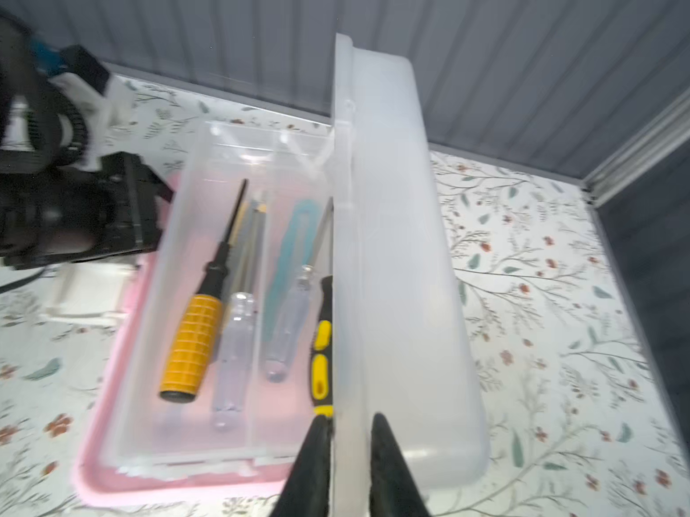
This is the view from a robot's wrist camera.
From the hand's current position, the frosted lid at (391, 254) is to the right.
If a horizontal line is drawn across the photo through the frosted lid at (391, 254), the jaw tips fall below it.
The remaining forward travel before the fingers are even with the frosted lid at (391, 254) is 2.6 inches.
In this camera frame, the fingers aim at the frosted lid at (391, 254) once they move up.
